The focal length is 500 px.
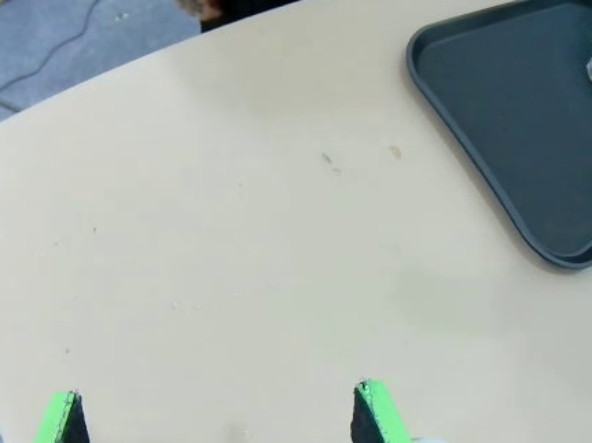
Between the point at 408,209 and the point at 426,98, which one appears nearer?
the point at 408,209

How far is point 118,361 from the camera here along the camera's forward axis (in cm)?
33.5

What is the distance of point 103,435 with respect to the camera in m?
0.314

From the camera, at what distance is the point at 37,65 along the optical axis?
1.500 metres

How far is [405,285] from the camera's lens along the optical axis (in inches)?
14.60

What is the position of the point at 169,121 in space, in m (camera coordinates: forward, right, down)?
(0.413, -0.107, -0.088)

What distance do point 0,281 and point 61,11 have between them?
1.639 metres

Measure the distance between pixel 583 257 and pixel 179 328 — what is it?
0.338m

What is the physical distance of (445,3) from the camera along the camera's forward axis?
48.9cm

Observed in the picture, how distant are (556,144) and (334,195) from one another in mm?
226

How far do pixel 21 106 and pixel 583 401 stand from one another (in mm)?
1648

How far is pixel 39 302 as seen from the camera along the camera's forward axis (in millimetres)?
347

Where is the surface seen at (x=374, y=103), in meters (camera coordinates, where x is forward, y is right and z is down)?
(0.431, 0.070, -0.105)

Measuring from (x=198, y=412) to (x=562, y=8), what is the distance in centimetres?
57.9

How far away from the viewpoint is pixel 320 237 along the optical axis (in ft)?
1.250

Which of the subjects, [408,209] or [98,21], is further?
[98,21]

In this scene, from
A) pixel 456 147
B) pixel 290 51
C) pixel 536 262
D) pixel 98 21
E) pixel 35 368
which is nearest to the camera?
pixel 35 368

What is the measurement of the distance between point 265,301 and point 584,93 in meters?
0.392

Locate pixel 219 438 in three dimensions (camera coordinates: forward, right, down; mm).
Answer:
(320, -51, 151)

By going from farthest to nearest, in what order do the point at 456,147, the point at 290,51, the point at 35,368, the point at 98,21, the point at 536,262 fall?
1. the point at 98,21
2. the point at 290,51
3. the point at 456,147
4. the point at 536,262
5. the point at 35,368

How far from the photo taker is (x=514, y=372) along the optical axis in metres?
0.349

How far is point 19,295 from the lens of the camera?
34.8cm

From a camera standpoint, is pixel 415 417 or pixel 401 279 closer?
pixel 415 417
